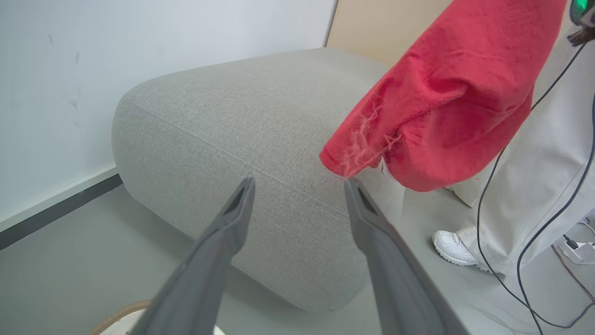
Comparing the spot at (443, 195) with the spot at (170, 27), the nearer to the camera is the spot at (170, 27).
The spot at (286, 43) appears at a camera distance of 1002 millimeters.
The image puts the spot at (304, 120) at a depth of 412 millimeters.
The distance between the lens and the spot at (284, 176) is 314 millimeters.
